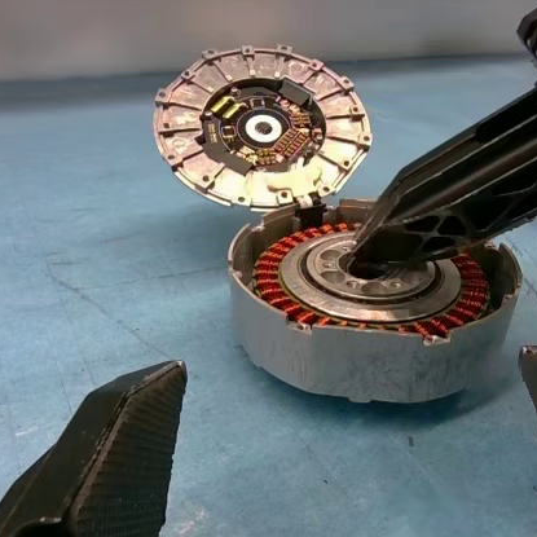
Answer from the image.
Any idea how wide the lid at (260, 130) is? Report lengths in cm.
8.9 cm or so.
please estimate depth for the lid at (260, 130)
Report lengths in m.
0.217 m.
